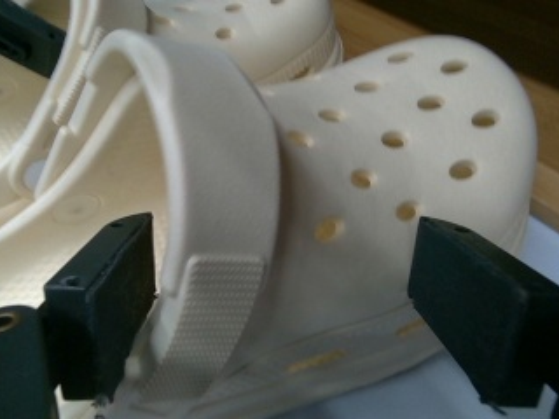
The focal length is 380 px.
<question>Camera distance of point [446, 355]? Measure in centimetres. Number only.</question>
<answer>14.8</answer>
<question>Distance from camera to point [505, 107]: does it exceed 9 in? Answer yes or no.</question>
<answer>No.</answer>
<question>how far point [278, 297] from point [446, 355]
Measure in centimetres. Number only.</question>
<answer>9.0</answer>
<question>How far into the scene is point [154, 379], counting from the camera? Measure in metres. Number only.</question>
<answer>0.060</answer>
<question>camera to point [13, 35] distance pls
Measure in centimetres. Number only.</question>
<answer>14.9</answer>
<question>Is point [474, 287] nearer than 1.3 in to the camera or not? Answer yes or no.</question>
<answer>No.</answer>
